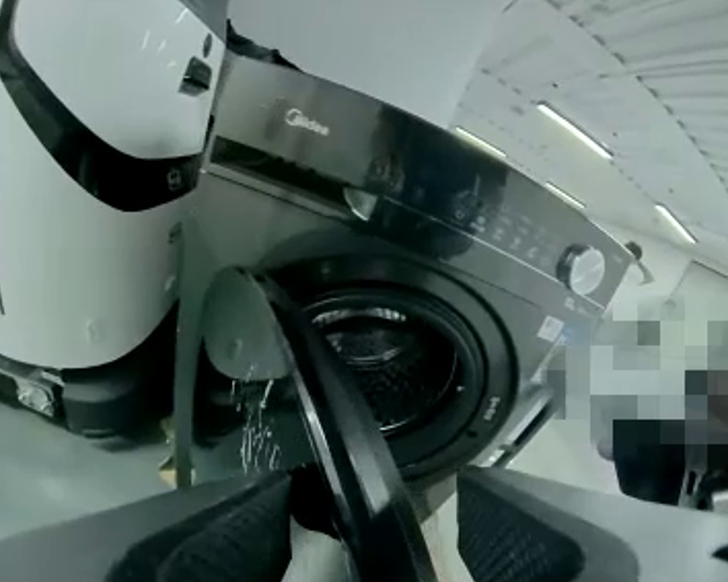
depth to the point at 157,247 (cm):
64.8
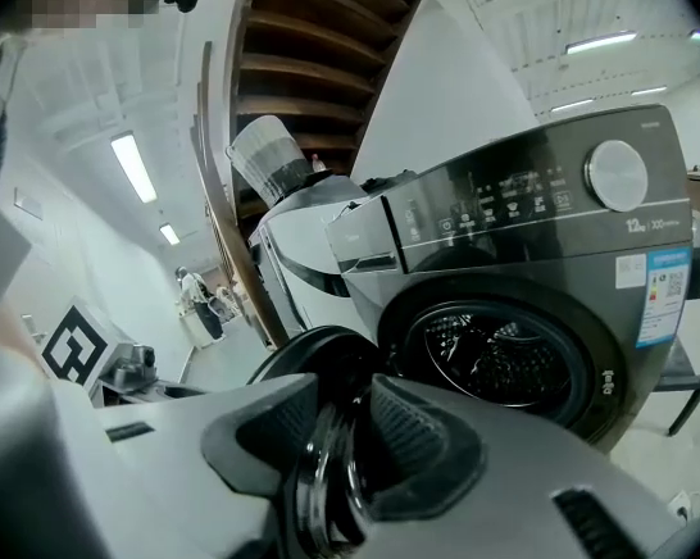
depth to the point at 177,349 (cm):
249.6
